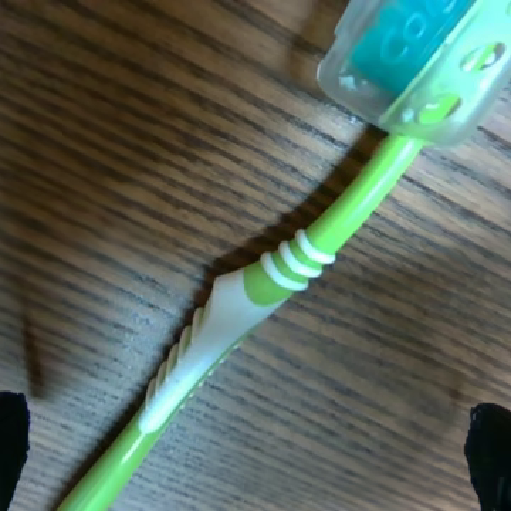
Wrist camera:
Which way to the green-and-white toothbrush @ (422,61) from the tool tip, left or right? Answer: right
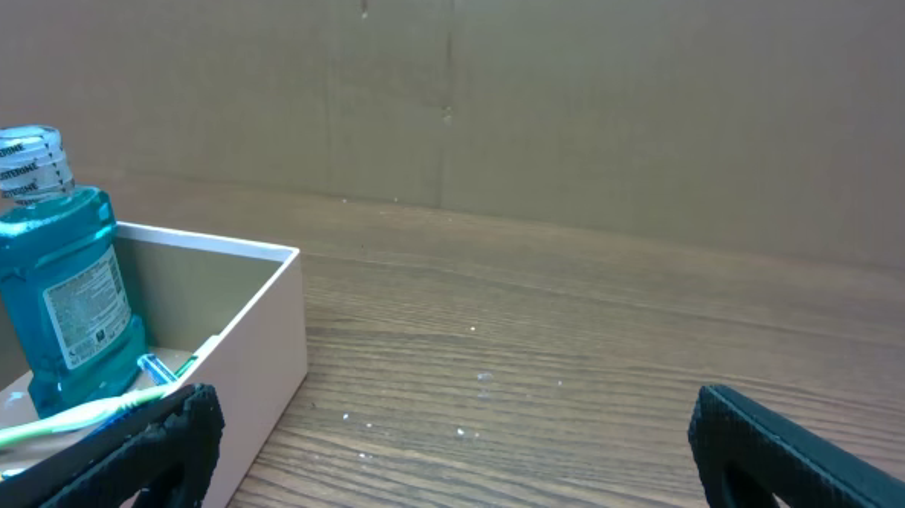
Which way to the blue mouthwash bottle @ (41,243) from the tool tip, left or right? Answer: left
